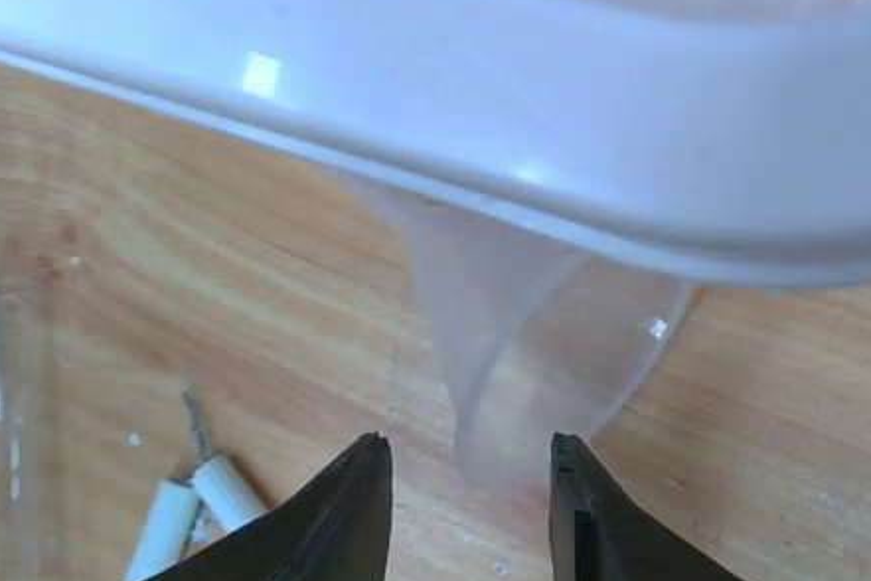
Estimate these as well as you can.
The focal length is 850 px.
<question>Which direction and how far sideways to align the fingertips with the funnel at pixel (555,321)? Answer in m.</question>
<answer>Right 0.018 m.</answer>
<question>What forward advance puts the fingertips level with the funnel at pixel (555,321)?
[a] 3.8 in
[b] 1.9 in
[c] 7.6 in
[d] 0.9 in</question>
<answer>b</answer>
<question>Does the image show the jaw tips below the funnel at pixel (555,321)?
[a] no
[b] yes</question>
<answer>b</answer>
